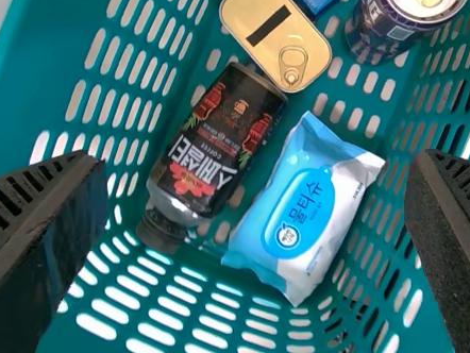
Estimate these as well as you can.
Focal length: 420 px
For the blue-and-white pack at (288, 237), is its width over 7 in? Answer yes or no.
no
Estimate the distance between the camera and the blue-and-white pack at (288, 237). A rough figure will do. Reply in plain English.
The z-distance from the camera to the blue-and-white pack at (288, 237) is 13 in.
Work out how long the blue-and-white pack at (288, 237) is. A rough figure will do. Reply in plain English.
The length of the blue-and-white pack at (288, 237) is about 5 in.
